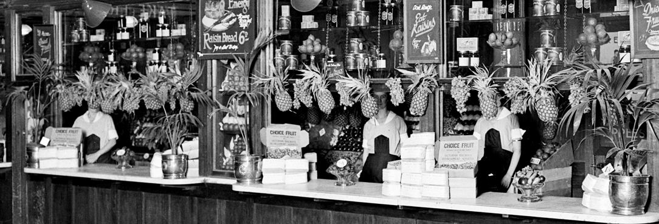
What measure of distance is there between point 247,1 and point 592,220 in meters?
3.37

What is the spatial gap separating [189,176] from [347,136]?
5.90 ft

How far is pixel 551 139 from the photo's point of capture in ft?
22.7

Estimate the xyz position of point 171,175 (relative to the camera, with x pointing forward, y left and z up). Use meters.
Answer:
(6.48, 1.39, -0.56)

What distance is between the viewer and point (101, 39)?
309 inches

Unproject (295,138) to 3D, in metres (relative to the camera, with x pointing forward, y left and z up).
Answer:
(6.19, 0.28, -0.22)

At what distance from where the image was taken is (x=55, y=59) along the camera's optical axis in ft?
25.2

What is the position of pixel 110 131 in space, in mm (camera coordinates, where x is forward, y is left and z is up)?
(7770, 2297, -201)

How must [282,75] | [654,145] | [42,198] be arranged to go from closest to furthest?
1. [654,145]
2. [282,75]
3. [42,198]

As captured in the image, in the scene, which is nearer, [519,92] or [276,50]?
[519,92]

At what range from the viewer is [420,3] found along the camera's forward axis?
222 inches

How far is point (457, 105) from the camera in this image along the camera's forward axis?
5.48 m

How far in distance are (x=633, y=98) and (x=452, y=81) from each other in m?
1.25

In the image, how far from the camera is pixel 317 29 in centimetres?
653

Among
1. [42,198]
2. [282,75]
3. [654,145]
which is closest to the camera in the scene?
[654,145]

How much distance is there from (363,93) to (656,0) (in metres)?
2.24

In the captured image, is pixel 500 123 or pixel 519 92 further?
pixel 500 123

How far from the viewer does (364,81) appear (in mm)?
5934

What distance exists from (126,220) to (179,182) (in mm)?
866

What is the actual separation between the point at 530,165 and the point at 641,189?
2271 mm

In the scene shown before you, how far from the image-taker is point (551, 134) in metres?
6.71

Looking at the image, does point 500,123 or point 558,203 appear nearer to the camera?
point 558,203

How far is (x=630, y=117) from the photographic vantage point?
6.02 meters
